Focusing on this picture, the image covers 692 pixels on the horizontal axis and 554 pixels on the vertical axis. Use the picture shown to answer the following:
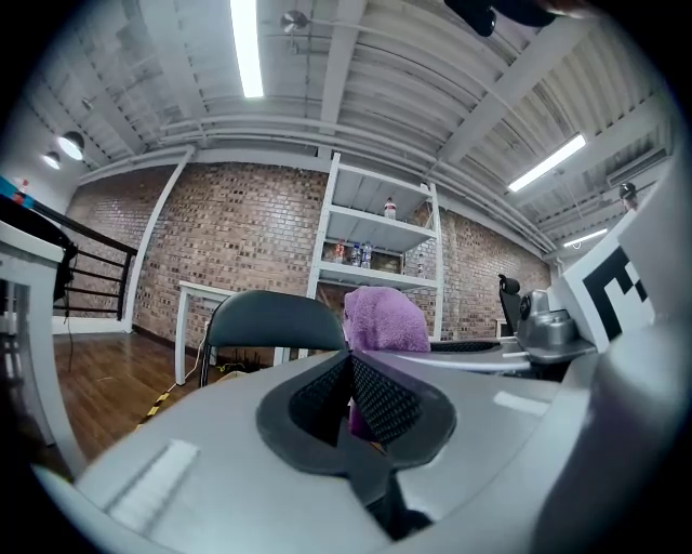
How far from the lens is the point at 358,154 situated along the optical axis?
176.2cm

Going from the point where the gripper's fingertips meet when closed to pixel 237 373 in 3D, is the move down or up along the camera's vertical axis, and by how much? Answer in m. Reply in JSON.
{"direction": "down", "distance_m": 0.525}

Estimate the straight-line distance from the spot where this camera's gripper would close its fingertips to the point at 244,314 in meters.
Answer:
0.454

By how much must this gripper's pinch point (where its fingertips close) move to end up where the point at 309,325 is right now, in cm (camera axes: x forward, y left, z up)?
(42.5, 13.3, -12.3)

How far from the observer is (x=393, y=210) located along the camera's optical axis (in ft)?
4.411

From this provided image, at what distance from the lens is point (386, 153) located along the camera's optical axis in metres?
1.719

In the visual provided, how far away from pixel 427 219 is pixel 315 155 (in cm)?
179.1

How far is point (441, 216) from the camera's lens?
219.8 cm

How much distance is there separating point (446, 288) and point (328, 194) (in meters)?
1.849

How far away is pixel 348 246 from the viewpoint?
1.723 meters

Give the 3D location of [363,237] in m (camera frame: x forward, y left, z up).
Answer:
(1.548, -0.167, 0.350)

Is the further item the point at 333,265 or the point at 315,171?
the point at 315,171

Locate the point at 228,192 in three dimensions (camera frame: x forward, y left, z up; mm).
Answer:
(1586, 1409, 978)

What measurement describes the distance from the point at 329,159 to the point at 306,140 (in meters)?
0.404

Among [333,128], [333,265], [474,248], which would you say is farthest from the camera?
[474,248]

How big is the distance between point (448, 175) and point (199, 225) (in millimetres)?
3327

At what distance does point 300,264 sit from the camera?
1619 mm

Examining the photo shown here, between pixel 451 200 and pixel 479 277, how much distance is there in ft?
4.412

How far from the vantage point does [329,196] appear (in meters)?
1.118

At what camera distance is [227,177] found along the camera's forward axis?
1609 millimetres

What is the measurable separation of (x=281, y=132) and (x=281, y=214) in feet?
3.324

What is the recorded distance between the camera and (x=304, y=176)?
1815 millimetres

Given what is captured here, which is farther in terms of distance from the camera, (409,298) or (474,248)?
(474,248)

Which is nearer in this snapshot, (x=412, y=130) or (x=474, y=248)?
(x=412, y=130)

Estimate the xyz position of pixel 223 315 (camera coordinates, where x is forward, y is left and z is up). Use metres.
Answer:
(0.393, 0.350, -0.119)

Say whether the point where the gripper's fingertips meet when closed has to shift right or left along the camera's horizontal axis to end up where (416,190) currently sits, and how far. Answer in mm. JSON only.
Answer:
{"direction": "right", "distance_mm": 631}

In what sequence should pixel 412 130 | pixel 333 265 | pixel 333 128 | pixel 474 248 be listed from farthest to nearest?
pixel 474 248 → pixel 412 130 → pixel 333 128 → pixel 333 265
